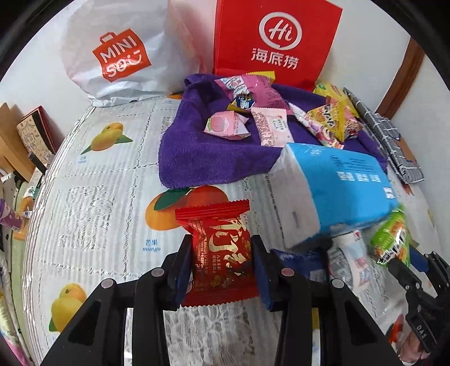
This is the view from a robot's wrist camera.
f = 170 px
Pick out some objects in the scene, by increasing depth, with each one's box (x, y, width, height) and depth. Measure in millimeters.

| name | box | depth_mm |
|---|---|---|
| blue tissue pack | [268, 143, 131, 108] | 117 |
| purple towel | [158, 74, 228, 114] | 159 |
| pink snack packet | [204, 111, 47, 29] | 191 |
| pink snack packet | [215, 75, 77, 40] | 212 |
| pink snack packet | [251, 107, 43, 41] | 212 |
| pink snack packet | [289, 103, 55, 46] | 224 |
| yellow snack packet | [307, 102, 39, 40] | 225 |
| yellow snack packet | [227, 101, 23, 12] | 228 |
| yellow snack packet | [246, 70, 30, 15] | 232 |
| yellow snack packet | [313, 80, 46, 38] | 311 |

